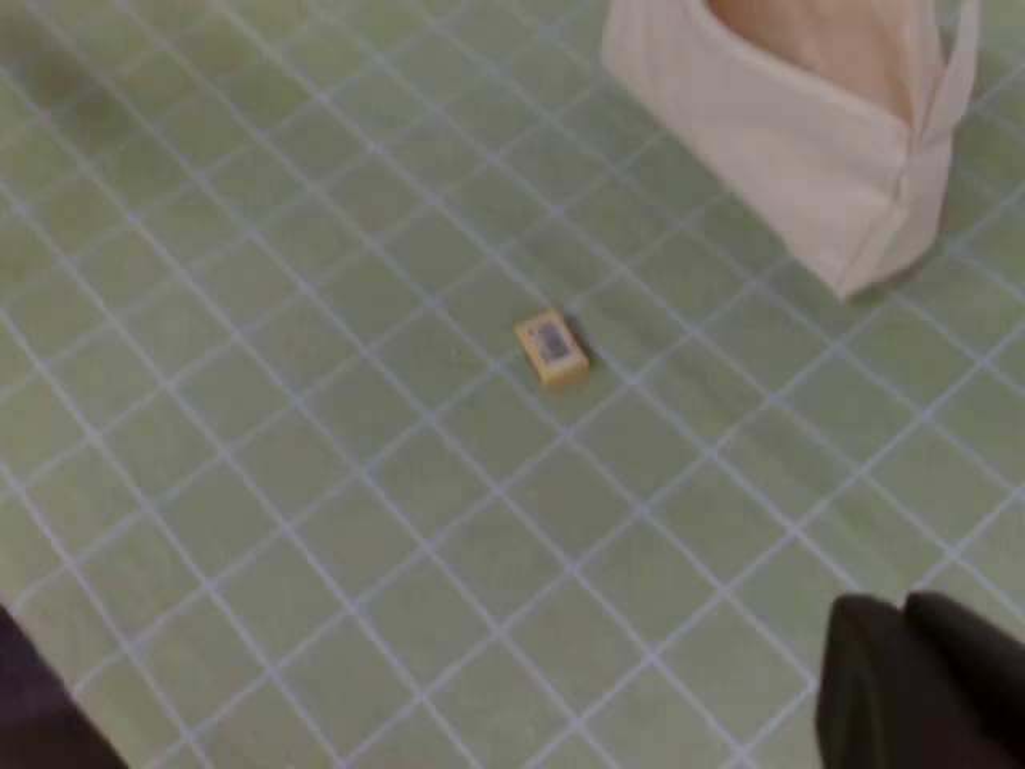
> How much does the eraser at <556, 356> measure along its longest side?
1) 0.05m
2) 0.04m
3) 0.08m
2) 0.04m
> Ignore everything else; how wide is the eraser at <556, 356>? A rough figure will do.
0.02m.
> depth of the eraser at <556, 356>
1) 0.44m
2) 0.31m
1) 0.44m
